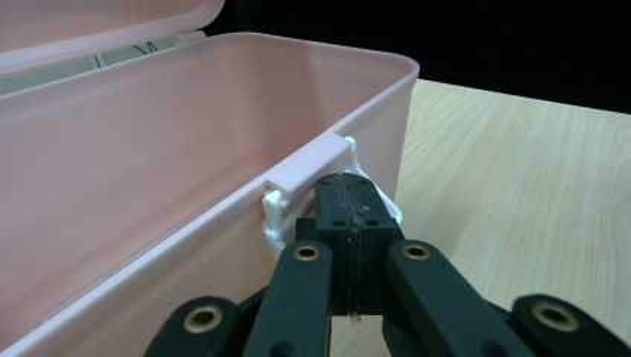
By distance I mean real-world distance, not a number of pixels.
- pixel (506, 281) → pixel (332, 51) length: 19 centimeters
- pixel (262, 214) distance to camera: 9 centimeters
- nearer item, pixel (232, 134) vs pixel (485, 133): Pixel (232, 134)
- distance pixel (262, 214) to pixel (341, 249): 3 centimeters
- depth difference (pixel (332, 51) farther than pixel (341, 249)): 13 centimeters
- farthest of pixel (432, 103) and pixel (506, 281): Pixel (432, 103)
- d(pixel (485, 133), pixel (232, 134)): 28 centimeters
